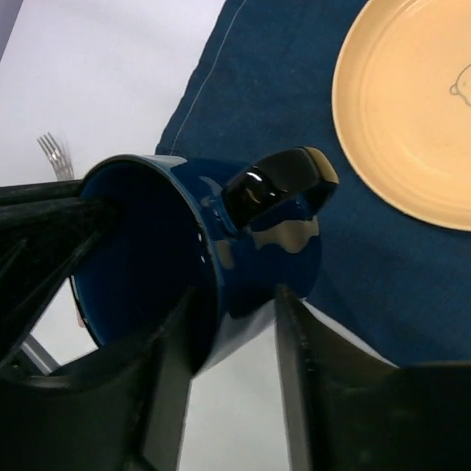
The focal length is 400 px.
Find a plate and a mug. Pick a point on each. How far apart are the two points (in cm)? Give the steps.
Plate: pixel (450, 100), depth ~ 27.3 cm
Mug: pixel (225, 229), depth ~ 13.2 cm
Offset across the image ~ 17.5 cm
Depth offset = 27.3 - 13.2 = 14.1 cm
Distance = sqrt(offset across the image**2 + depth offset**2) = sqrt(17.5**2 + 14.1**2) = 22.5 cm
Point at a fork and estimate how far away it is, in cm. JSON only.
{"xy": [59, 159], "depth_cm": 44.5}
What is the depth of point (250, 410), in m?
0.333
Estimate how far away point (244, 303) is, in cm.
13.9
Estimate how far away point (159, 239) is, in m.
0.189
